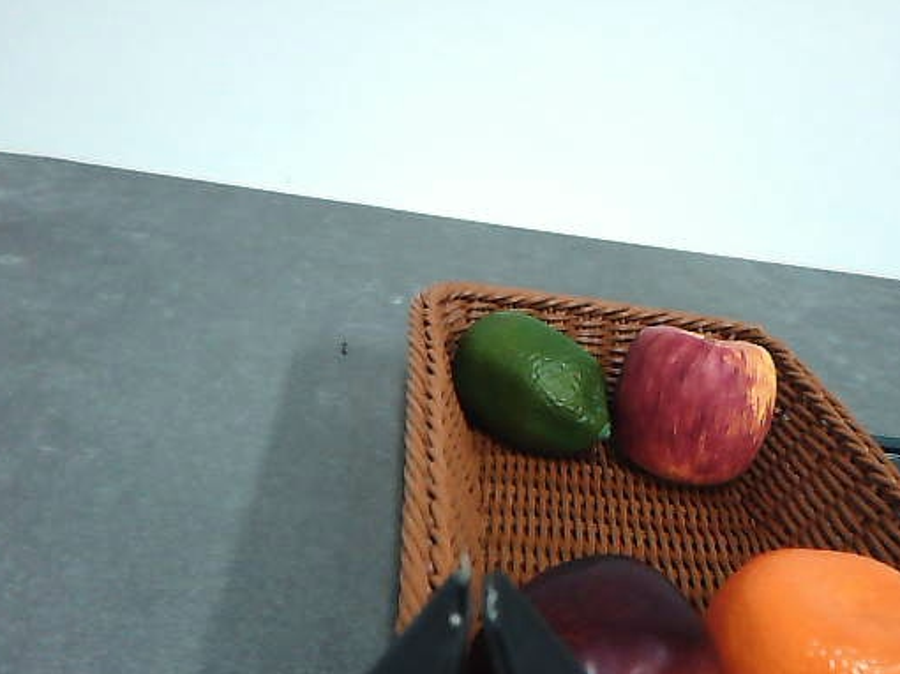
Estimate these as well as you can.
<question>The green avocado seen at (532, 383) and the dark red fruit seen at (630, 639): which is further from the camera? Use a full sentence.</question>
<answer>Between the green avocado seen at (532, 383) and the dark red fruit seen at (630, 639), the greater distance from the camera belongs to the green avocado.</answer>
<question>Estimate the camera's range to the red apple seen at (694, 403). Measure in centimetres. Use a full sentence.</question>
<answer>From the viewpoint of this photo, the red apple seen at (694, 403) is 34.3 centimetres away.</answer>
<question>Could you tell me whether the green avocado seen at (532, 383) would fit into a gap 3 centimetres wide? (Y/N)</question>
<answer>N.</answer>
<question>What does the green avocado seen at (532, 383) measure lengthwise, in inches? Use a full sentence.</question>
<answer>In real life, the green avocado seen at (532, 383) is about 3.3 inches long.</answer>
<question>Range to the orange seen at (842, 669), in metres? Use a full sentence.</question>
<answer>The distance between the lens and the orange seen at (842, 669) is 0.215 metres.</answer>
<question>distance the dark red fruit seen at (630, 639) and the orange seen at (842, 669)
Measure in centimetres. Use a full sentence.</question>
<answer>Measured in 3D, the distance from the dark red fruit seen at (630, 639) to the orange seen at (842, 669) is 5.9 centimetres.</answer>
